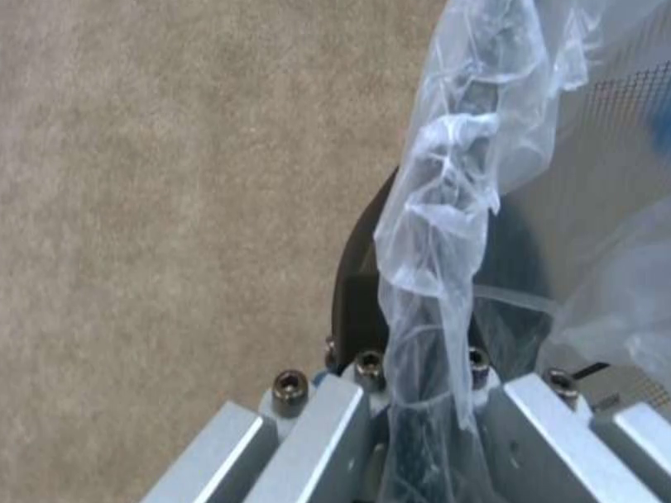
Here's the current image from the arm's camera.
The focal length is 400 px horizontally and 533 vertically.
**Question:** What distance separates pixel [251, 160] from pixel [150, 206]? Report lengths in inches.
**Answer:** 5.5 inches

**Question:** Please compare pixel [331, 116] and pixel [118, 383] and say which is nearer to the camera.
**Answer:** pixel [118, 383]

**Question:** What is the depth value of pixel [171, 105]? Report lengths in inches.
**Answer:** 23.9 inches

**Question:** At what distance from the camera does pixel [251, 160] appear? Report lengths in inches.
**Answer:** 22.4 inches

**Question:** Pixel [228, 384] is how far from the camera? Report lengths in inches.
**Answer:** 18.5 inches

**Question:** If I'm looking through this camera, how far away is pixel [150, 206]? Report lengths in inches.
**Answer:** 21.7 inches

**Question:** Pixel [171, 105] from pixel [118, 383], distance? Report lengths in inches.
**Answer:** 12.1 inches

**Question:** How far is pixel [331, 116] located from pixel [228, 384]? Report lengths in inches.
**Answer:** 12.3 inches

